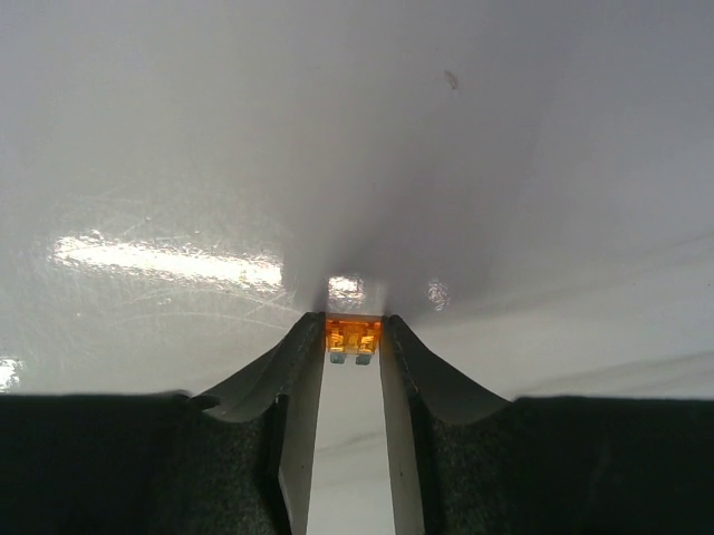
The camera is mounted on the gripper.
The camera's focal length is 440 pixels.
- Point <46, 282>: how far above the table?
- about 0 mm
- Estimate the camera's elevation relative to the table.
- about 123 mm
